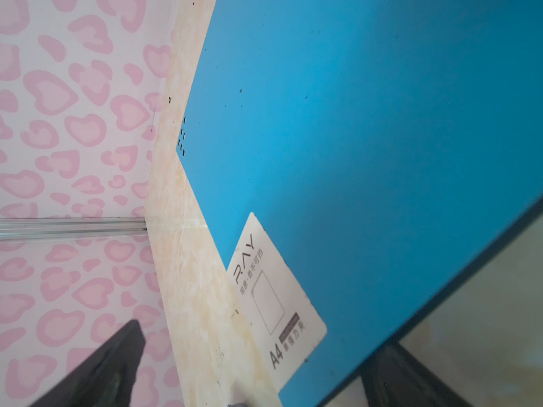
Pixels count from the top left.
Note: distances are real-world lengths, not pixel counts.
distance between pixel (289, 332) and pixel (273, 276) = 1 inch
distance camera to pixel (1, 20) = 12 inches
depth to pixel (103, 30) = 15 inches
